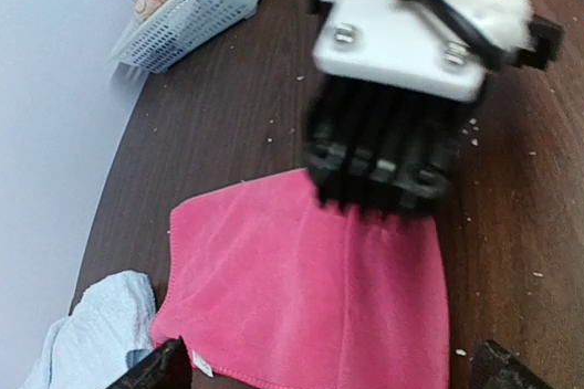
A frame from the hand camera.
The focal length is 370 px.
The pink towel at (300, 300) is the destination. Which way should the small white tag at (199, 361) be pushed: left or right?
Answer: right
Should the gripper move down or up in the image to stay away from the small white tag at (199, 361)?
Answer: up
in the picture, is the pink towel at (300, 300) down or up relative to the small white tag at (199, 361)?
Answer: up
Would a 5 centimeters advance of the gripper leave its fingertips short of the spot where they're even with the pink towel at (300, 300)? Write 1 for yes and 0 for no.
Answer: 1
